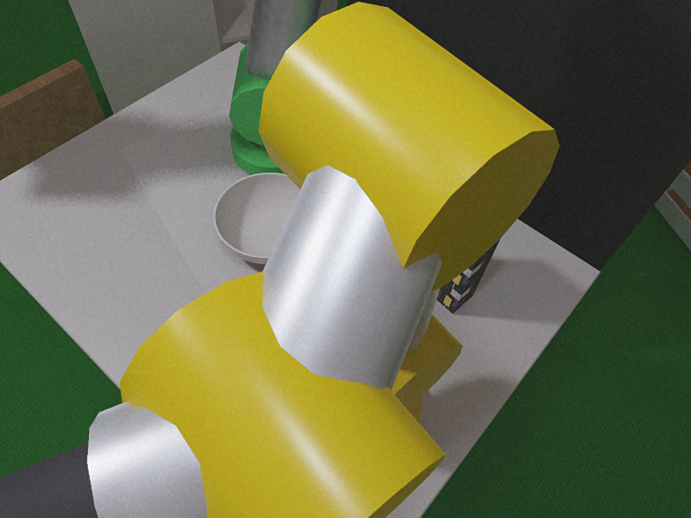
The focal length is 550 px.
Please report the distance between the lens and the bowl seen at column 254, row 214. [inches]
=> 30.9 inches
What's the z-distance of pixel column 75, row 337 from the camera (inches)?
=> 26.6 inches
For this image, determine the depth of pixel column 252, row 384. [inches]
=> 8.2 inches
